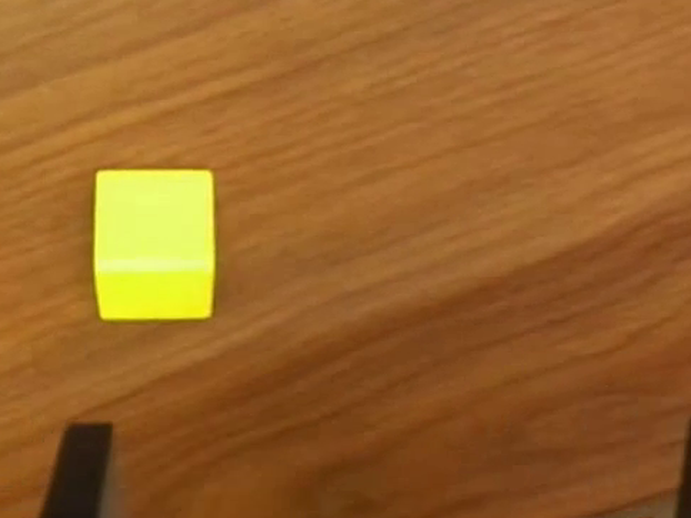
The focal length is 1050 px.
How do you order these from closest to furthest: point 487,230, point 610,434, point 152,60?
point 152,60, point 487,230, point 610,434

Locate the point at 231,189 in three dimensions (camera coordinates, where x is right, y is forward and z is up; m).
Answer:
(-0.029, 0.267, 0.018)

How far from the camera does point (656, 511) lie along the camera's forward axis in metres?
0.303

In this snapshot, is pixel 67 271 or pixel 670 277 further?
pixel 670 277

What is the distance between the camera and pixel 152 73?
0.842 ft

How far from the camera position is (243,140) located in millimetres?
264

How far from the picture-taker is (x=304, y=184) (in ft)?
0.884

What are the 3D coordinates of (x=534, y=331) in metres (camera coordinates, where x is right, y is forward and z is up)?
(0.050, 0.289, -0.020)

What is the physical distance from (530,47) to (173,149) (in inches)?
3.60

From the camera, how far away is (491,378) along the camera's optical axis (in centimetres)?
29.1

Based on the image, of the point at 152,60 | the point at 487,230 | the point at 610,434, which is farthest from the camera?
the point at 610,434

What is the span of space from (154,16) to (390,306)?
0.095 m

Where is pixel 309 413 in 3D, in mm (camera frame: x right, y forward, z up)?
(-10, 285, -42)

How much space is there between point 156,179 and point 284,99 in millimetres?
38

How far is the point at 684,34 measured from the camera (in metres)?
0.275

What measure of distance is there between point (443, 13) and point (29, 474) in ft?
0.533

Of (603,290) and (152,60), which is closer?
(152,60)

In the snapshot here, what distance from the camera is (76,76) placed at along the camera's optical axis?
0.834 ft

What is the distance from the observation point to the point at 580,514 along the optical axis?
30.6 centimetres

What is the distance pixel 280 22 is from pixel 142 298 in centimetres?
7.5

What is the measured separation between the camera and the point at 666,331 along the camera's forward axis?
295 millimetres

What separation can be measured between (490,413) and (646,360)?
1.75 inches
